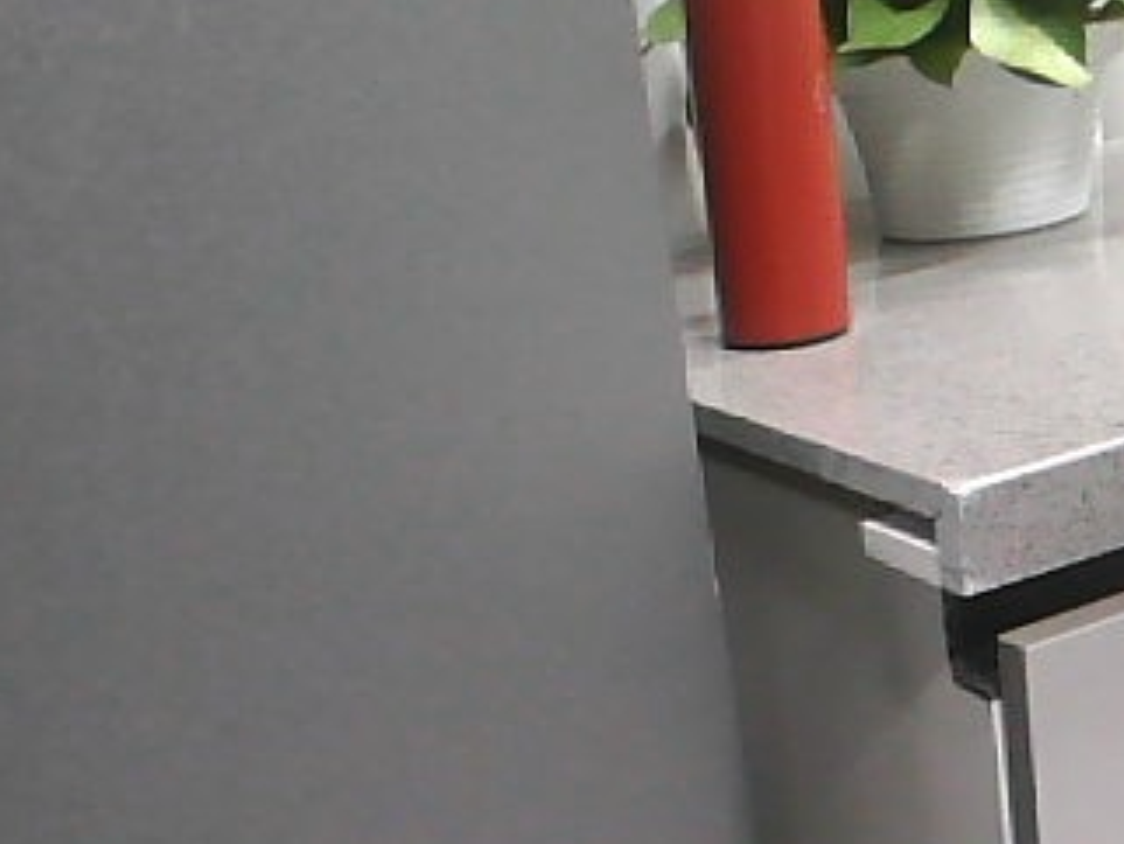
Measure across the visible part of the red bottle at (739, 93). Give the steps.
Real span ~ 7.3 cm
Opposite edges: (690, 99), (829, 84)
Span in pixels = sqrt((829 - 690)**2 + (99 - 84)**2) = 140 px
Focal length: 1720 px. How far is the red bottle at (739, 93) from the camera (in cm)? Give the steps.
Distance from the camera = focal length * real span / span in pixels = 1720 * 7.3 / 140 = 89.7 cm
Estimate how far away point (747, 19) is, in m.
0.87
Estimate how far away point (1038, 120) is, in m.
1.11
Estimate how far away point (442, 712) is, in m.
0.59
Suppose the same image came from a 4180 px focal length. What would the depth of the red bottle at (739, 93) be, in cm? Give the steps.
Distance from the camera = focal length * real span / span in pixels = 4180 * 7.3 / 140 = 218.0 cm
